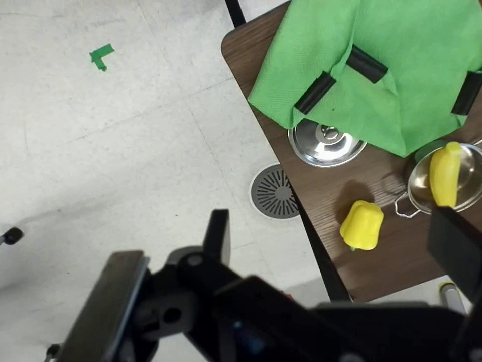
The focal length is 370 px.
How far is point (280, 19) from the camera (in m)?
0.38
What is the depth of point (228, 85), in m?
1.08
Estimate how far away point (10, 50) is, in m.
1.03
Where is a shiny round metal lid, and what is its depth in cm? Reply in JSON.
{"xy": [319, 153], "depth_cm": 45.8}
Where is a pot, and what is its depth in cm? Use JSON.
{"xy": [474, 173], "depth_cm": 46.9}
